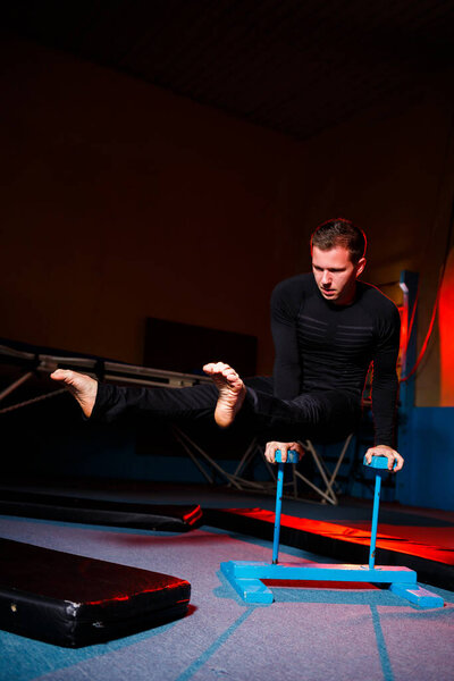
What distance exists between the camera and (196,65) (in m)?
5.92

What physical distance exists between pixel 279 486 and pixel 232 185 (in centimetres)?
529

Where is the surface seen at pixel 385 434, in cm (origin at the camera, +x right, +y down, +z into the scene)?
(59, 35, 220)

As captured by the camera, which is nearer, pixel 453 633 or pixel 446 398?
pixel 453 633

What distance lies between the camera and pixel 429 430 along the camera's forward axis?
5.25 m

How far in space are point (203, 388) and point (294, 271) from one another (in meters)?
5.29

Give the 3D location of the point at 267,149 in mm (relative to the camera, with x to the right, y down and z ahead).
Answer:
(481, -2282, 7062)

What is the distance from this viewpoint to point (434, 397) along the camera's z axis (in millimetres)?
5332

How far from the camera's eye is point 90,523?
2.78 m

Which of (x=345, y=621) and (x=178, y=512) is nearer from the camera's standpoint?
(x=345, y=621)

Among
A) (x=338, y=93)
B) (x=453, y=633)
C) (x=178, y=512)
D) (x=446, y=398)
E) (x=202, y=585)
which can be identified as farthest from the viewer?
(x=338, y=93)

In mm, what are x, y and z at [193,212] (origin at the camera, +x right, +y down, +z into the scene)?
(-363, -1385, 6422)

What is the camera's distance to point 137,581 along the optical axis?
1.39 metres

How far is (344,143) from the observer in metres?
6.71

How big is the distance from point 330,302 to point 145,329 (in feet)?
13.0

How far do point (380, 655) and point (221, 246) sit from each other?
18.3 feet

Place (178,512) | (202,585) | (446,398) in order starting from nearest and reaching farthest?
1. (202,585)
2. (178,512)
3. (446,398)

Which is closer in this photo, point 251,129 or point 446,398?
point 446,398

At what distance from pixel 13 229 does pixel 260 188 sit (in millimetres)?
2930

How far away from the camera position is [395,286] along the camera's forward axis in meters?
5.80

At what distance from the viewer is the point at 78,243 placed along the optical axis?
5.72 meters

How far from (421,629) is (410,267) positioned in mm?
4645

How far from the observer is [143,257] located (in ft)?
19.9
